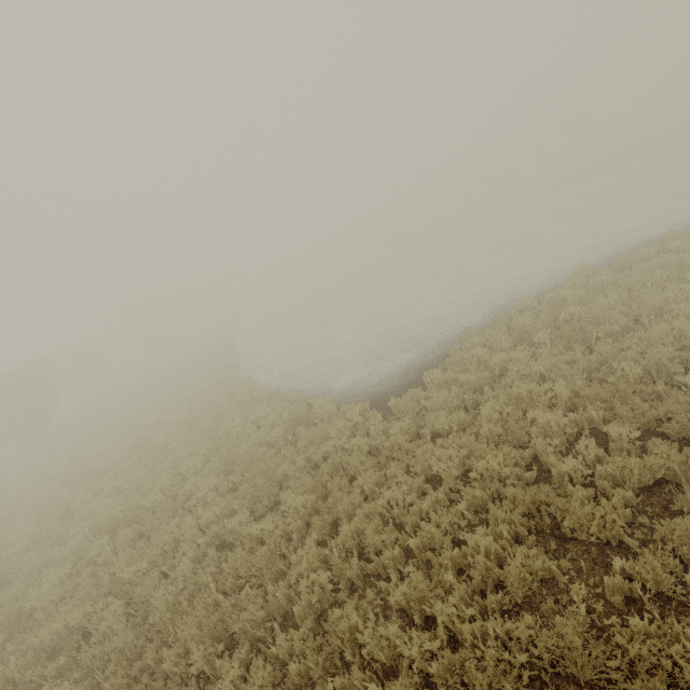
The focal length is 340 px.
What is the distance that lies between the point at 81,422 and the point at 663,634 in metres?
30.1

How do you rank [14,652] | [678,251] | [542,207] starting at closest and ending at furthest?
[14,652] → [678,251] → [542,207]

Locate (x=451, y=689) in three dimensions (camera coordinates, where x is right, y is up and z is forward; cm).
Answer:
(104, -337, 337)

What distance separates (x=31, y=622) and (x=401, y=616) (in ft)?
23.6

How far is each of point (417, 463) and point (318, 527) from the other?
216 centimetres

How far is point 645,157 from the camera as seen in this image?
34.2 meters

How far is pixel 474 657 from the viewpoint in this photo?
378cm

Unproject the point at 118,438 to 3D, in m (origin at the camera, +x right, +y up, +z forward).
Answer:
(-10.55, -4.33, 16.03)

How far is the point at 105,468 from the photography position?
1298cm

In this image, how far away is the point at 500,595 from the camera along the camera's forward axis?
4051mm

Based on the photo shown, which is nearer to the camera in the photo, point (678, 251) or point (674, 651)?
point (674, 651)

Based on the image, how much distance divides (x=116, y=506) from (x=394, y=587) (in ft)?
29.2

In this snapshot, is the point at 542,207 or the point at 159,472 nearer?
the point at 159,472

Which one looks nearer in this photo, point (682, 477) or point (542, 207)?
point (682, 477)

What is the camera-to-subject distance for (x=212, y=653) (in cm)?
471

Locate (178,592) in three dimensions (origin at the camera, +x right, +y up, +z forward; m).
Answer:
(-2.87, -4.27, 5.95)

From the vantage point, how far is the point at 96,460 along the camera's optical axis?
14.0 metres

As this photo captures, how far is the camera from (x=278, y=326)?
31.9m

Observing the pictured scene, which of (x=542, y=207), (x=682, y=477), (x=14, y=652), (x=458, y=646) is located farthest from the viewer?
(x=542, y=207)

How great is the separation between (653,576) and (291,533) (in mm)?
5235

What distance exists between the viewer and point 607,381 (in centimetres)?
686
